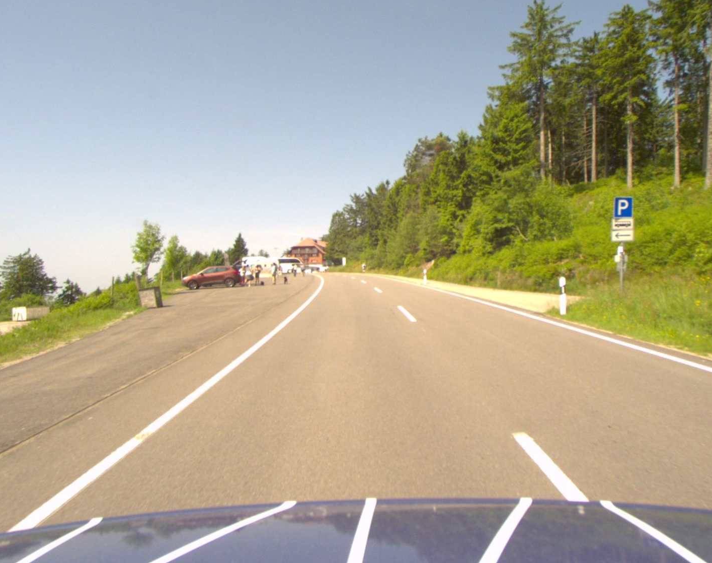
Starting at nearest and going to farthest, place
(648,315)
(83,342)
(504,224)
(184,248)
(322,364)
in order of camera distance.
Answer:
1. (322,364)
2. (648,315)
3. (83,342)
4. (504,224)
5. (184,248)

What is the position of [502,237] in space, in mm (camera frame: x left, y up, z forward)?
(-11107, 3348, 34158)

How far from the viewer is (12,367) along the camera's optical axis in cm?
949

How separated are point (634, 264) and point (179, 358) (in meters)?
20.0

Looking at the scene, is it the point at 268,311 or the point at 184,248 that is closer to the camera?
the point at 268,311

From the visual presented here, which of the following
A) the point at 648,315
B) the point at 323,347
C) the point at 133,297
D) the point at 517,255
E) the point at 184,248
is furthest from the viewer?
the point at 184,248

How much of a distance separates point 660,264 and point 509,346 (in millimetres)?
15089

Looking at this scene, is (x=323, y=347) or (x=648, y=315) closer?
(x=323, y=347)

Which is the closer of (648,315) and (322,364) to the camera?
(322,364)

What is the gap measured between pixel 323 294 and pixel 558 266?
12729 millimetres

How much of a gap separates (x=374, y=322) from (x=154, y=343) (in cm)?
554

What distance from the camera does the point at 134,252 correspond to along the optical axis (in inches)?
1159

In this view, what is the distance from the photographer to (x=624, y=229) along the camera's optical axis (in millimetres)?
12933

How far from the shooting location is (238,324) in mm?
13370

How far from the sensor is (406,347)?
29.6 ft

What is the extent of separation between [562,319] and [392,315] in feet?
16.2

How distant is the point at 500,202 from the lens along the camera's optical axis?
114 ft

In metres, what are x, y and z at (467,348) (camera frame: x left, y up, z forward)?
(-2.16, -1.29, 8.82)

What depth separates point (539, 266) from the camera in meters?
27.3

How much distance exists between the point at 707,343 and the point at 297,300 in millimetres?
15285

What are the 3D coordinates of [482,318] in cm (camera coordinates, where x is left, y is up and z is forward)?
(-375, -108, 1337)

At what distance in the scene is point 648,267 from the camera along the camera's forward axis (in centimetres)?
1996

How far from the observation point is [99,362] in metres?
8.99
